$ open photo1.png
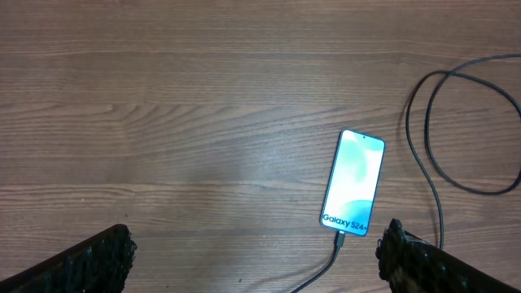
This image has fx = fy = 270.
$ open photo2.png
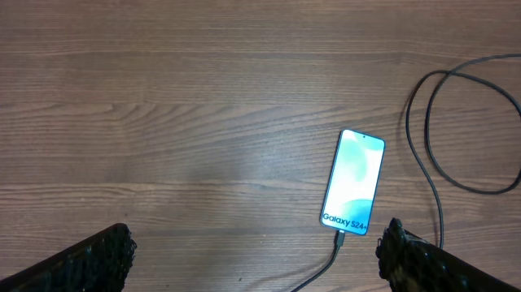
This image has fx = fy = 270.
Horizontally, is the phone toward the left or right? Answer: right
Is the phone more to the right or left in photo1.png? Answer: right
